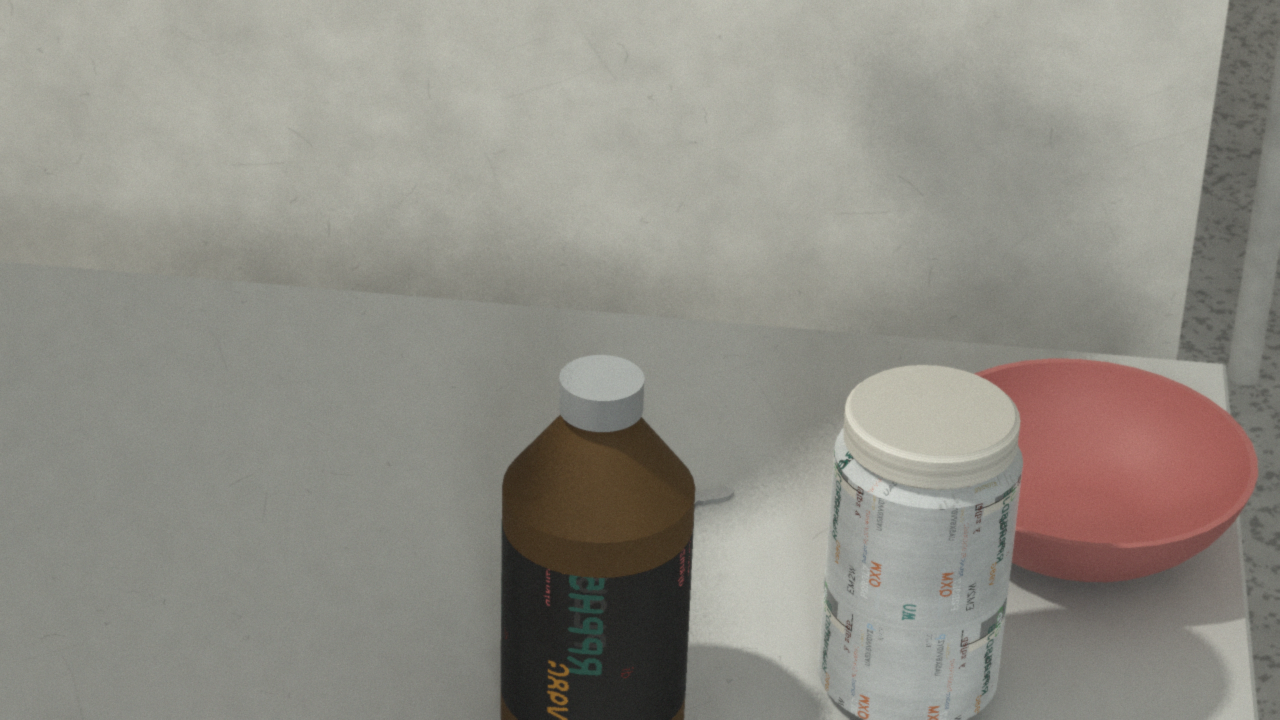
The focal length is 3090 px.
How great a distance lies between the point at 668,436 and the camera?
133.3 cm

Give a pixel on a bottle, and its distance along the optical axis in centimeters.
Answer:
[596,559], 108.8 centimeters

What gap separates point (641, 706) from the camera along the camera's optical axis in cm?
112.9

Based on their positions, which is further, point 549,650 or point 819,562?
point 819,562

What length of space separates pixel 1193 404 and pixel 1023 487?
0.079 m

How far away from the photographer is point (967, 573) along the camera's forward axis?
3.691ft

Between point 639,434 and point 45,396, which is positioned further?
point 45,396

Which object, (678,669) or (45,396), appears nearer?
(678,669)

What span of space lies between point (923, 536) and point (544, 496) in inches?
5.45

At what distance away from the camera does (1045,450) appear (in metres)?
1.313

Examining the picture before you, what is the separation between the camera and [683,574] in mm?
1115

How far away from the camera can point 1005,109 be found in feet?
5.472

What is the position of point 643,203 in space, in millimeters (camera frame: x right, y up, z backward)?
(2, 87, -1724)

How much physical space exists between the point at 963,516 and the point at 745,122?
24.08 inches

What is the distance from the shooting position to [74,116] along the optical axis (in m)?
1.734

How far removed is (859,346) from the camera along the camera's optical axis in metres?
1.399

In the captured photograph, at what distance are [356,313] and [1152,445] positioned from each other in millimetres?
366

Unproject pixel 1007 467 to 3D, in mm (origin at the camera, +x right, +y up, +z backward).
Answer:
(133, -39, -1122)
